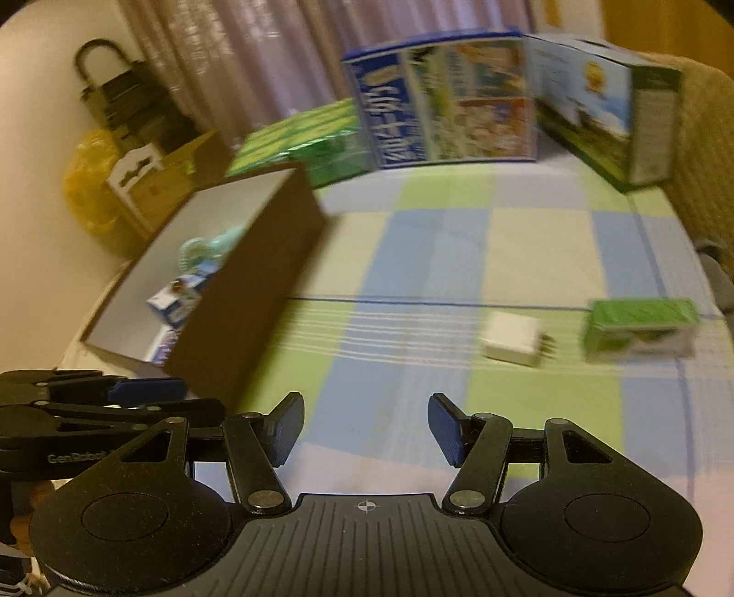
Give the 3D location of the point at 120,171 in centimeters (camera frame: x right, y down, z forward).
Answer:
(-109.5, -64.7, 112.3)

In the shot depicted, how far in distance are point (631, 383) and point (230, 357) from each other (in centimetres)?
41.0

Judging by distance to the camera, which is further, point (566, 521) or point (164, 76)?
point (164, 76)

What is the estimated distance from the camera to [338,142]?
0.543 m

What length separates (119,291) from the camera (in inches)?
16.63

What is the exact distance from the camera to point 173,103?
1482mm

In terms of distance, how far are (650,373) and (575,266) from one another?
0.508 ft

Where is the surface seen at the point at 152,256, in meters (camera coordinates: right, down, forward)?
(-0.354, -0.099, 0.476)

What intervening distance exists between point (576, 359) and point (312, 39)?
1.558 m

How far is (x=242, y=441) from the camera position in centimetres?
7.9

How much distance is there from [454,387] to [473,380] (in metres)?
0.019

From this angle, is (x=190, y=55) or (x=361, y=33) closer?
(x=361, y=33)

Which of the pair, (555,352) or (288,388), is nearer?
(555,352)

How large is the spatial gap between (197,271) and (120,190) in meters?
1.134

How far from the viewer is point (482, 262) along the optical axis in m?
0.392

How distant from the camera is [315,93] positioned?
1379mm

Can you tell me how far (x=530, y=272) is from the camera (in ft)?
1.185

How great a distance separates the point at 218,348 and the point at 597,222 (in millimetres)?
490

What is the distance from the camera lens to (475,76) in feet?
1.300

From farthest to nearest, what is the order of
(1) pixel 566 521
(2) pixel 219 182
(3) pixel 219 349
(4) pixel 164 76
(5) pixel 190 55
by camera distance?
(4) pixel 164 76 > (5) pixel 190 55 > (2) pixel 219 182 > (3) pixel 219 349 > (1) pixel 566 521

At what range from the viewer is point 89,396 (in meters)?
0.161

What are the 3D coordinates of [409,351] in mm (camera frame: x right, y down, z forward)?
(42, 35, 349)

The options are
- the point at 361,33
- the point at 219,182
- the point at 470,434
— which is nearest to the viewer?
the point at 470,434
